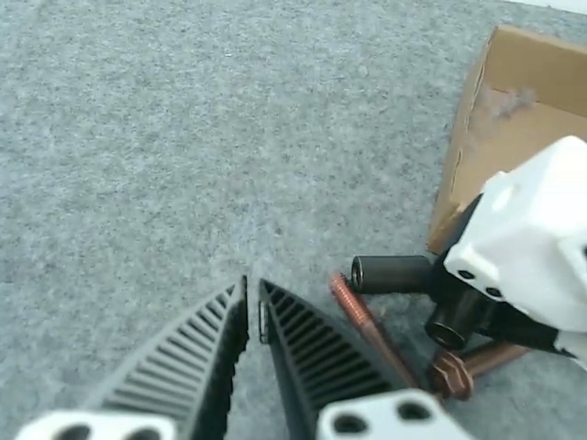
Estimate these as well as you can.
Prompt: Estimate depth: the spot at (565, 52). Give it in centimetres. A rough figure will do. Answer in JSON.
Response: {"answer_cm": 26}

Prompt: Check which of the spot at (430, 45) and the loose bolt at (362, 316) is farther from the camera. Answer in JSON.
Response: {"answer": "spot at (430, 45)"}

Prompt: depth of the spot at (237, 118)
Give it in centimetres. A rough figure will do. Answer in JSON.
Response: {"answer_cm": 25}

Prompt: Is the spot at (307, 42) in front of the spot at (267, 229), as seen from the camera? Answer in JSON.
Response: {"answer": false}

Prompt: Compute the depth of the spot at (547, 41) in camera coordinates. Give it in centimetres. A rough figure will do. Answer in JSON.
Response: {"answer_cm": 26}

Prompt: camera to the spot at (177, 266) distance pls
Give it in centimetres. A rough figure will do. Answer in JSON.
Response: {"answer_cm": 20}

